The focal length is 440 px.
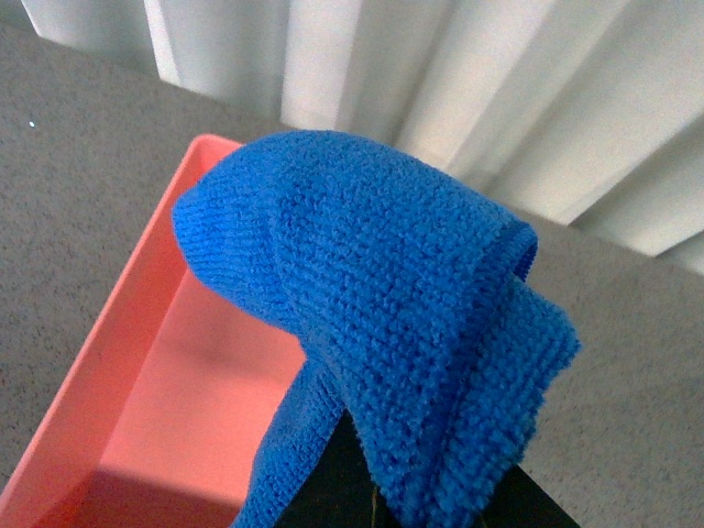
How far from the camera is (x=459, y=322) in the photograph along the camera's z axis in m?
0.065

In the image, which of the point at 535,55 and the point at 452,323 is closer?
the point at 452,323

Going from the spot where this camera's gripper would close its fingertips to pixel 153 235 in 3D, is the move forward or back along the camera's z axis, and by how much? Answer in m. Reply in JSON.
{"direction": "forward", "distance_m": 0.213}

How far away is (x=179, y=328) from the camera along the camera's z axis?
1.338ft

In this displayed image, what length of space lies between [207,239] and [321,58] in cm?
36.3

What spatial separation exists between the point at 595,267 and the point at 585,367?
0.142 m

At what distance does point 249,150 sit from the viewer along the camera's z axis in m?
0.115

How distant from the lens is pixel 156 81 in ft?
1.760

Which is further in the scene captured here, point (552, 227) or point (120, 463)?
point (552, 227)

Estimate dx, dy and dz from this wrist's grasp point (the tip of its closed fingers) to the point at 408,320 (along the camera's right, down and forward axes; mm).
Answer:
(1, -14, -32)

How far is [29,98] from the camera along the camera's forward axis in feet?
1.602

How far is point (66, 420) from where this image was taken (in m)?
0.263

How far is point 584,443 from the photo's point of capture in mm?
435

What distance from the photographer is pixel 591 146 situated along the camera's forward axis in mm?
443

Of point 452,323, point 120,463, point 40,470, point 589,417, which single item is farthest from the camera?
point 589,417

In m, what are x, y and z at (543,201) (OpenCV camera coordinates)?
(0.231, -0.081, 0.524)

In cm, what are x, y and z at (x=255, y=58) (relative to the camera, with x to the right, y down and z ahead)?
(-10.3, -22.6, 46.7)

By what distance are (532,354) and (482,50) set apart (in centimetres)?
38.2

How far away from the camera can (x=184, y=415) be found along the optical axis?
1.234ft

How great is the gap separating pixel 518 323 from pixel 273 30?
45.2 cm

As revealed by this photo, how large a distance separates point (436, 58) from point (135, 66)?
35.9 cm

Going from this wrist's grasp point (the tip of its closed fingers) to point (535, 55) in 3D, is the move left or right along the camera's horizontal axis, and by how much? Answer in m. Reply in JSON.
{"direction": "right", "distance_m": 0.148}

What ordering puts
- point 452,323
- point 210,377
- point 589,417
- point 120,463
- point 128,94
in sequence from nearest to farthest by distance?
point 452,323 → point 120,463 → point 210,377 → point 589,417 → point 128,94

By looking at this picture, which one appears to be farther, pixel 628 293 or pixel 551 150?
pixel 628 293

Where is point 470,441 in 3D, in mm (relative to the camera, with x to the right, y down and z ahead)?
(17, 24, 61)

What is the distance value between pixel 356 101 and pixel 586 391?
0.396 meters

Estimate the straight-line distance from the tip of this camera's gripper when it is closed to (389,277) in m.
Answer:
0.035
